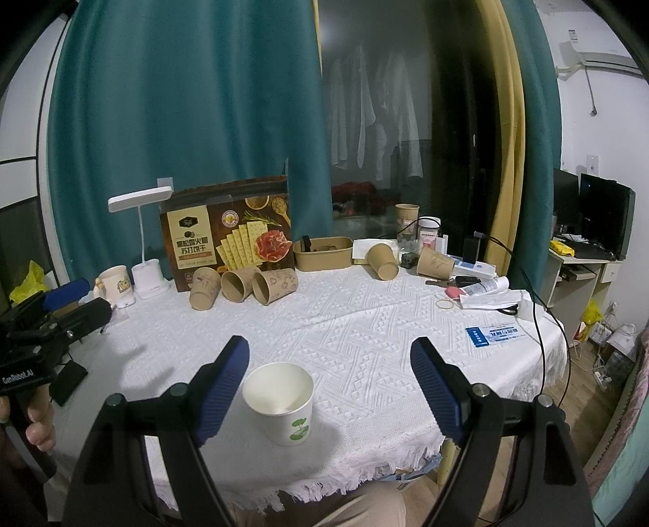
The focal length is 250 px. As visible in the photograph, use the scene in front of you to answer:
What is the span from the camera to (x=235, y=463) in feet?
0.658

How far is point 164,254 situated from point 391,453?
0.763m

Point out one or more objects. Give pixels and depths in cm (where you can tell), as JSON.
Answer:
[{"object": "brown tray", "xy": [323, 253], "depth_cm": 65.1}, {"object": "cracker box", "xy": [229, 233], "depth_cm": 56.0}, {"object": "white tablecloth", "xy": [349, 324], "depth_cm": 44.3}, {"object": "desk lamp", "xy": [142, 243], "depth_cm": 54.5}, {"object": "mug", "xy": [116, 280], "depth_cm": 49.6}, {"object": "white paper cup", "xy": [281, 405]}]

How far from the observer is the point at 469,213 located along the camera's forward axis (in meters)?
1.021

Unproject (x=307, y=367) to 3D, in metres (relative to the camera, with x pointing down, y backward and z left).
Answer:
(0.142, -0.351, 0.032)

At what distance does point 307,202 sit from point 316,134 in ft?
0.631

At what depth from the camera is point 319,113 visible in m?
0.545

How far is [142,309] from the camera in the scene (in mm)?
492

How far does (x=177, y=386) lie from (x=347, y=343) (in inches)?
13.68

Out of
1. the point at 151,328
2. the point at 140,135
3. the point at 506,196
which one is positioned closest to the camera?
the point at 151,328

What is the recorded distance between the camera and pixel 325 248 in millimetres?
739

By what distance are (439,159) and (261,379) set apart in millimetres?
1299

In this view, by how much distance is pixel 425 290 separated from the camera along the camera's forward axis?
531 mm

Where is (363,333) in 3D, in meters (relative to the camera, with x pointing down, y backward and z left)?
(0.106, -0.419, -0.060)

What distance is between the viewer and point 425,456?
264 mm

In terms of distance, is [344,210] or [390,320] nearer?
[390,320]

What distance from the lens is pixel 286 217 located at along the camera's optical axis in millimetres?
583

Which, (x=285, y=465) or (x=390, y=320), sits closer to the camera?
(x=285, y=465)
